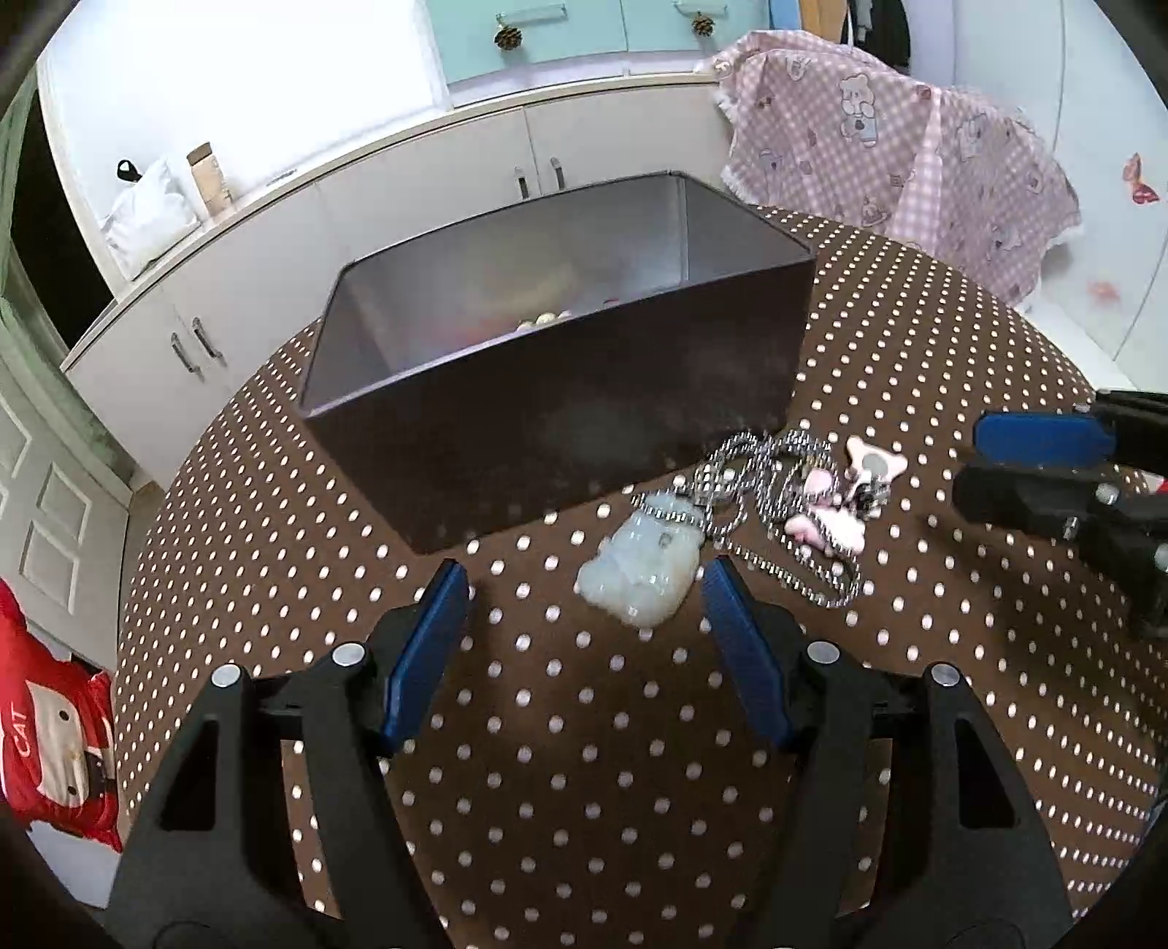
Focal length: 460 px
**Question:** Work out the camera-relative left/right, up/down and forward/back move that takes the pink checked cloth located at (837,136) to the spot where the white flower charm located at (639,578) is. [cm] Use signs: + is right and up and forward.
**Answer:** (-41.2, -56.7, -42.4)

**Question:** Quick check: is the white flower charm less than 5 cm wide? Reply YES or NO.
**Answer:** YES

